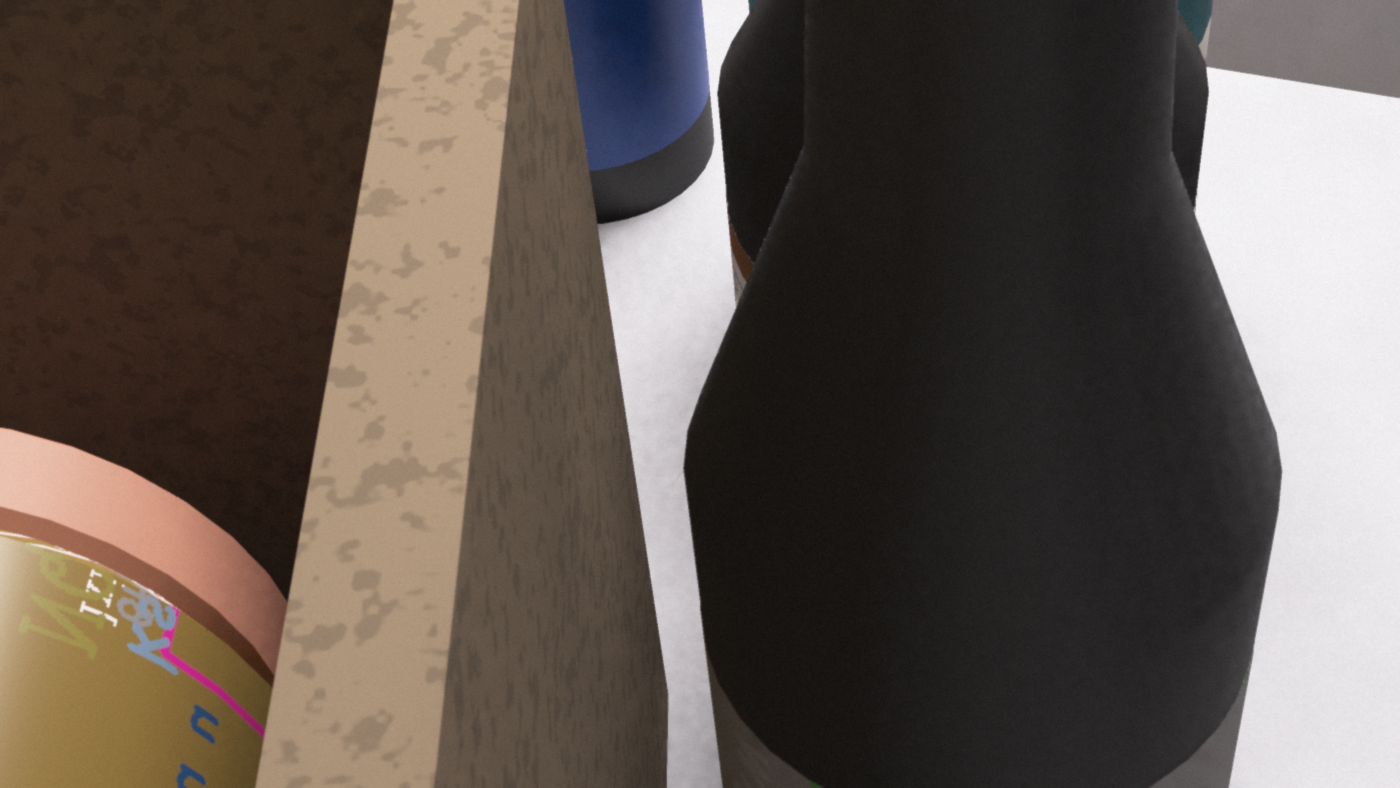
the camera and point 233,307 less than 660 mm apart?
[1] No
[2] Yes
[2]
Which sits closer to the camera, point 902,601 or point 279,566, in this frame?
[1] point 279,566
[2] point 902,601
[2]
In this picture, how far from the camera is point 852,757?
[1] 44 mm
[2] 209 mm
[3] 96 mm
[2]
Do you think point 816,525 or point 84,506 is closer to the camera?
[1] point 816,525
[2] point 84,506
[1]
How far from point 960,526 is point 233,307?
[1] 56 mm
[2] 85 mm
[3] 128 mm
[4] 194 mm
[3]
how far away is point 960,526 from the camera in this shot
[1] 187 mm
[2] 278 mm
[1]
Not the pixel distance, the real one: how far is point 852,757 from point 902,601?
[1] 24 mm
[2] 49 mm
[1]
